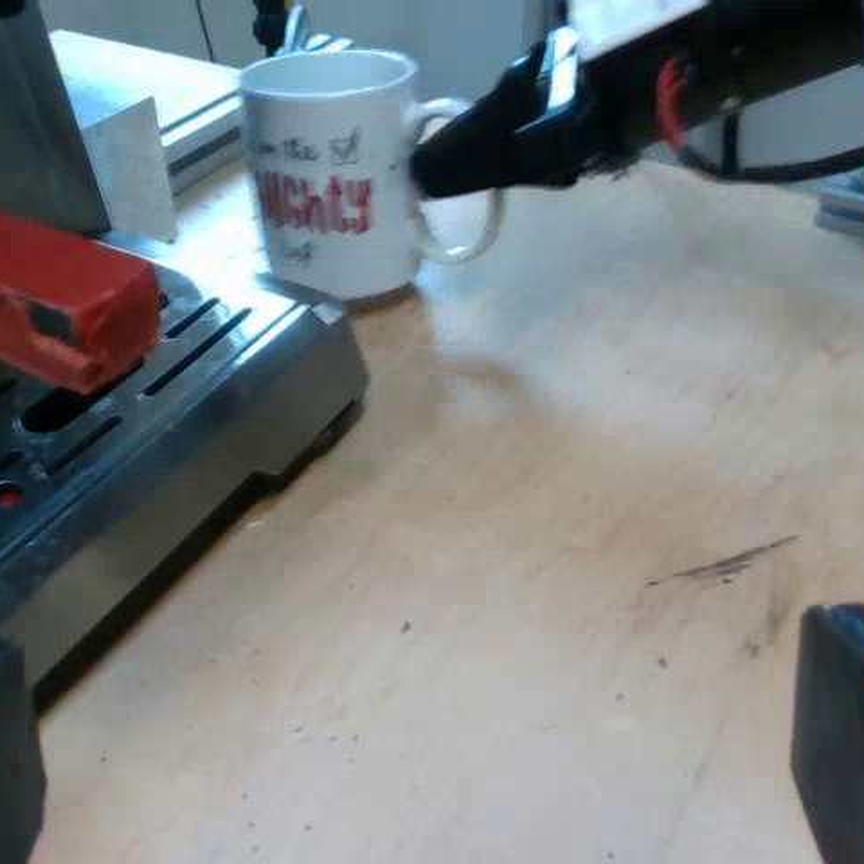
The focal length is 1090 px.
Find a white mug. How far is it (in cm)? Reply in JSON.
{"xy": [332, 121], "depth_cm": 47.5}
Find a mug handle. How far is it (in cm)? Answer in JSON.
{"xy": [420, 116], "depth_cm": 50.4}
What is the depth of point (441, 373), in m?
0.489
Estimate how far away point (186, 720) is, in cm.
34.0
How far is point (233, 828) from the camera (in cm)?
31.0
